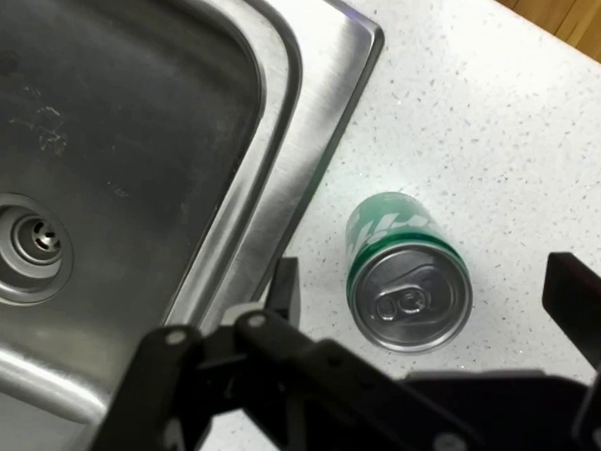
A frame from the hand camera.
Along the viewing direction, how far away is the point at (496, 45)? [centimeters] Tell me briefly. In camera coordinates, the point at (496, 45) has a depth of 27.6 centimeters.
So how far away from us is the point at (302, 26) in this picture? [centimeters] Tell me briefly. Along the camera's viewing axis, the point at (302, 26) is 27.1 centimeters out.
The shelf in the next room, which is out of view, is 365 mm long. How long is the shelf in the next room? 365 mm
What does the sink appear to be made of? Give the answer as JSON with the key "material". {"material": "stainless steel"}
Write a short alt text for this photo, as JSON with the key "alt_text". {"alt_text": "A green and silver can on a speckled white counter beside a metal sink, seen from above with black gripper parts at the edge"}
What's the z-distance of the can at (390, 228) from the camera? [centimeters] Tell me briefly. The can at (390, 228) lies at roughly 22.1 centimeters from the camera.
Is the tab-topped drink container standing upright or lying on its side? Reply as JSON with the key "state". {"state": "upright"}
